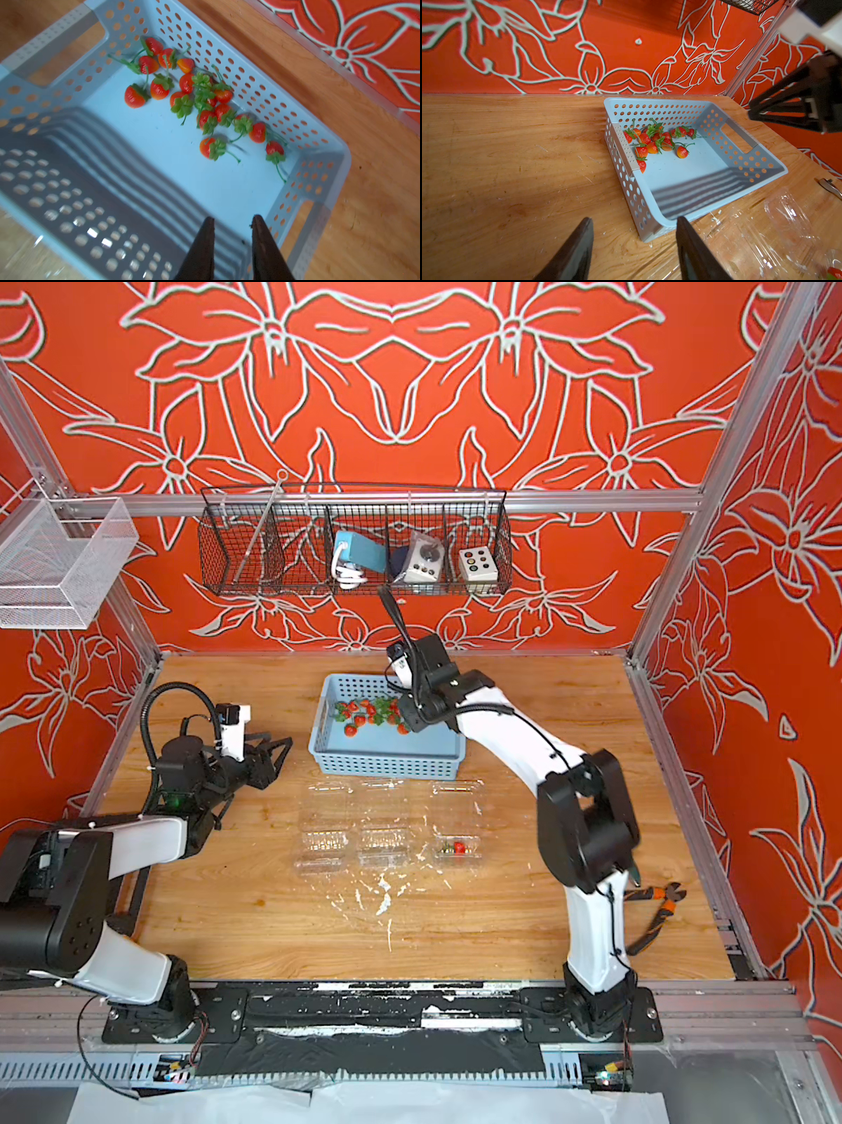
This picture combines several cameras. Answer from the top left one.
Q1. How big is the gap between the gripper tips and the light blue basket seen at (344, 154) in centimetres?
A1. Approximately 15.8 cm.

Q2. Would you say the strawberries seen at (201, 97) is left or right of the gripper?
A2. Left.

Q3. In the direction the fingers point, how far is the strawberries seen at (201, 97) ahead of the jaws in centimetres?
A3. Approximately 16.3 cm.

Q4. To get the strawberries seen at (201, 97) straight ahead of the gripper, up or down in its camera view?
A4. Up.

